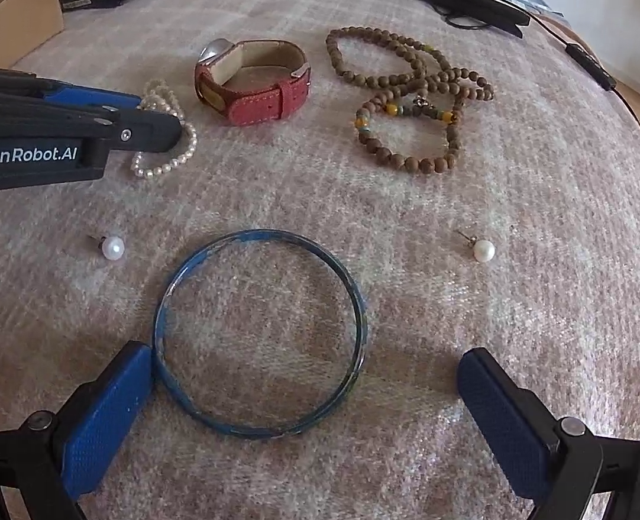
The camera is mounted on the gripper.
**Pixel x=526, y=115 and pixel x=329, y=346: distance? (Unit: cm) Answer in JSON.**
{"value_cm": 18.9}

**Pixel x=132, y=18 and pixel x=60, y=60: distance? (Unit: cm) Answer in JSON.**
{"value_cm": 7.8}

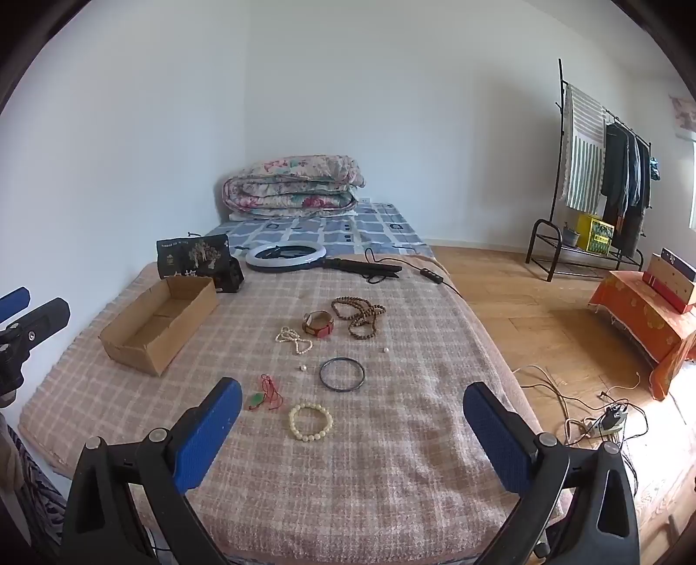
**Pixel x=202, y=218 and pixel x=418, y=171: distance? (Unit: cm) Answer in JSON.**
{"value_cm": 140.2}

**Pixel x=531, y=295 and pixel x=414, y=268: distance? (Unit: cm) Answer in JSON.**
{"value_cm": 104.4}

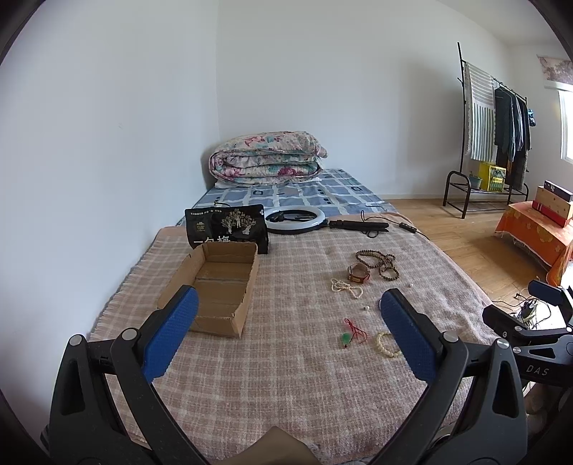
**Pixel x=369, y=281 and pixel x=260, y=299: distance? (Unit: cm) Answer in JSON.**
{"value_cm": 25.6}

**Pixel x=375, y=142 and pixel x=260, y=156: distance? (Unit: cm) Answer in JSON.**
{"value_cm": 111.3}

